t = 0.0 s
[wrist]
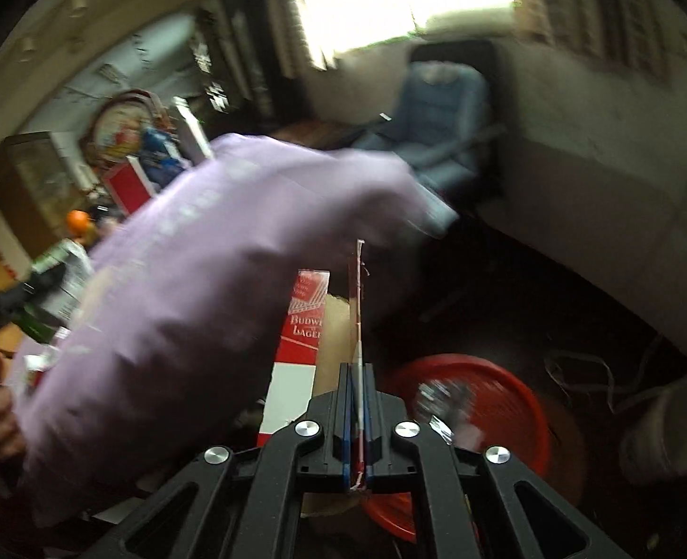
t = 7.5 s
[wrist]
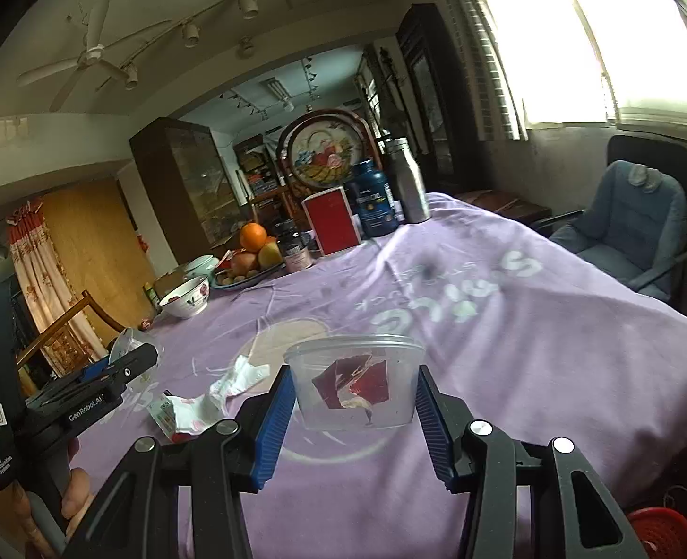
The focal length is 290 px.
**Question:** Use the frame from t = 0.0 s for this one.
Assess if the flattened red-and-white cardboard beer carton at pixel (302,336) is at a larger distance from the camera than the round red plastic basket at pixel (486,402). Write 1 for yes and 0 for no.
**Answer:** 0

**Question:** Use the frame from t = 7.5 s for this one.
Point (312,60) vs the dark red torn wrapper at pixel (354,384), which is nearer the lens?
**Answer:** the dark red torn wrapper at pixel (354,384)

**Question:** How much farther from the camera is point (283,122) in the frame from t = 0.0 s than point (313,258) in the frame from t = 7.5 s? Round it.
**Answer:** 1.06 meters

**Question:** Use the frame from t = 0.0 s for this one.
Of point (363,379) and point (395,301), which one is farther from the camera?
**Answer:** point (395,301)

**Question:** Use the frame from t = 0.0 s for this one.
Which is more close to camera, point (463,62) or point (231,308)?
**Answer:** point (231,308)

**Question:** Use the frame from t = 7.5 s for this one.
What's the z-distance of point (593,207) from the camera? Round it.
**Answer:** 0.72 meters

